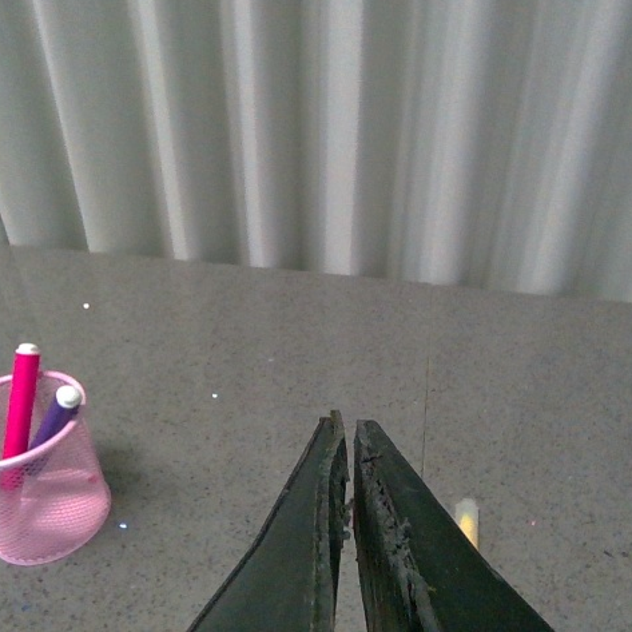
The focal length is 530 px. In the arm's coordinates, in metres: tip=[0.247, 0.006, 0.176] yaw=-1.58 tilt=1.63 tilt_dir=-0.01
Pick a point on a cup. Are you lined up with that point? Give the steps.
Cup: pixel (22, 480)
Going straight down, the gripper lands: below the image
Offset right in the image ≈ -0.179 m
Offset up in the image ≈ 0.150 m
Image right, in the arm's axes = (cos(yaw), sin(yaw)) = (cos(-1.58), sin(-1.58)) = (-0.009, -1.000)
Image up, in the arm's axes = (-sin(yaw), cos(yaw)) = (1.000, -0.009)
Move = offset right * image right + offset up * image up = -0.179 * (-0.009, -1.000) + 0.150 * (1.000, -0.009) = (0.152, 0.178) m
Goal = tip + move = (0.247, 0.006) + (0.152, 0.178) = (0.399, 0.184) m
Length of the move = sqrt(0.152^2 + 0.178^2) = 0.234 m
Lined up (within 0.02 m)? 0.234 >= 0.02, so no
